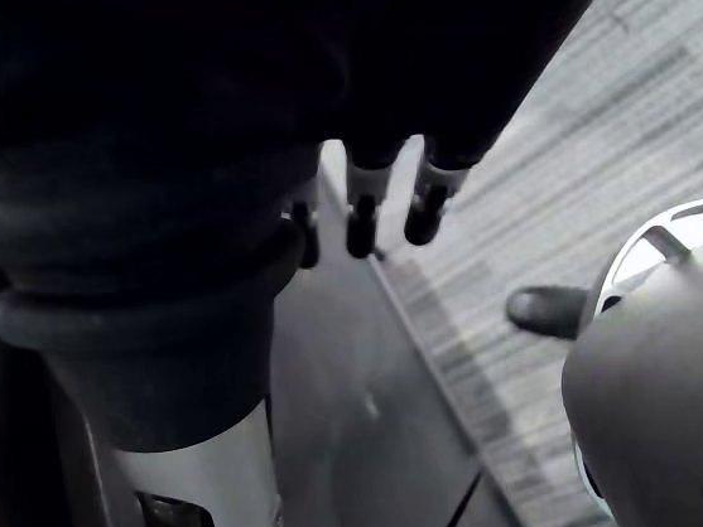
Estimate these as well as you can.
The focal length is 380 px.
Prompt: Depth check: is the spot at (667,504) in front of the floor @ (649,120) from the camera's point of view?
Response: Yep.

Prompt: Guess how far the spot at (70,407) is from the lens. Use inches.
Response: 4.0

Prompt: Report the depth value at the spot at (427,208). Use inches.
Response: 6.4

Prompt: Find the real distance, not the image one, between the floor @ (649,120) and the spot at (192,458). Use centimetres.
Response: 64.4

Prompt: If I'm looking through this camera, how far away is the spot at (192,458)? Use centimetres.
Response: 6.8

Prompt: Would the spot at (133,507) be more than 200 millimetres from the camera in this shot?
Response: Nope.

